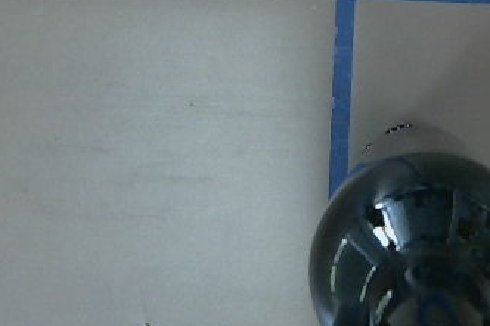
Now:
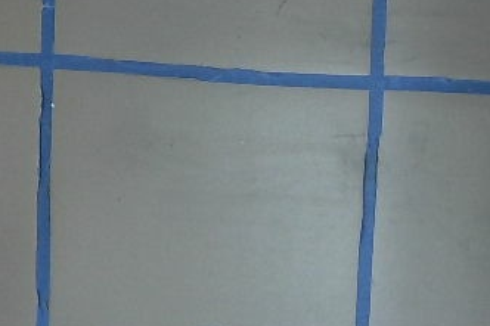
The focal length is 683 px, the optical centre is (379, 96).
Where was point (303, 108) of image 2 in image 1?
out of view
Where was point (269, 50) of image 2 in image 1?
out of view
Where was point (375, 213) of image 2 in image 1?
out of view
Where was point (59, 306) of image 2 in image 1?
out of view
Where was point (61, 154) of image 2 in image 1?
out of view
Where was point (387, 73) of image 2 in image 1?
out of view
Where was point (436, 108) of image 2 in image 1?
out of view
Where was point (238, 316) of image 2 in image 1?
out of view
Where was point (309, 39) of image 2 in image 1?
out of view
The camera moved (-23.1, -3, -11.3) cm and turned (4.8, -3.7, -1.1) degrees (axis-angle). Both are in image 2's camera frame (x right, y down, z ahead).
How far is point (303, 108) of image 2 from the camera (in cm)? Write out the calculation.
Same point in image 1: out of view, so can't triangulate
Depth ≈ 48.6 cm
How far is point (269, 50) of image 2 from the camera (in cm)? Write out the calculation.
Same point in image 1: out of view, so can't triangulate
Depth ≈ 48.4 cm
